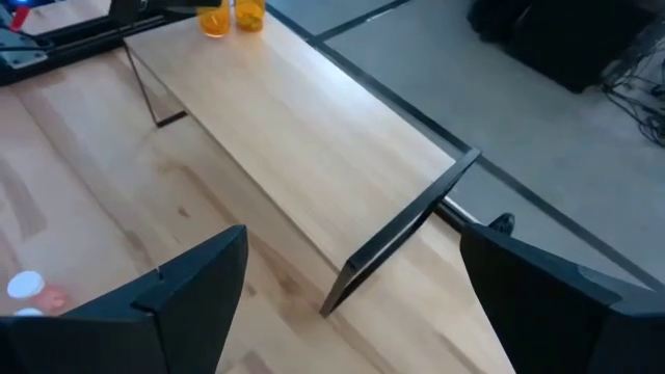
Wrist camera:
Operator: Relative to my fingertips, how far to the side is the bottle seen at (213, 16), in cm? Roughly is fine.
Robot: 15 cm left
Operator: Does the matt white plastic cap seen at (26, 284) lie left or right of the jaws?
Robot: Left
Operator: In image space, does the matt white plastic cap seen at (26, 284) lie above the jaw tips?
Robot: No
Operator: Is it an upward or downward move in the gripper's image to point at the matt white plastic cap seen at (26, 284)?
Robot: Down
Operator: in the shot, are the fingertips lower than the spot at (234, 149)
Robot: Yes
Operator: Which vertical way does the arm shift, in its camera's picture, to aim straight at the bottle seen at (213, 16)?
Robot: Up
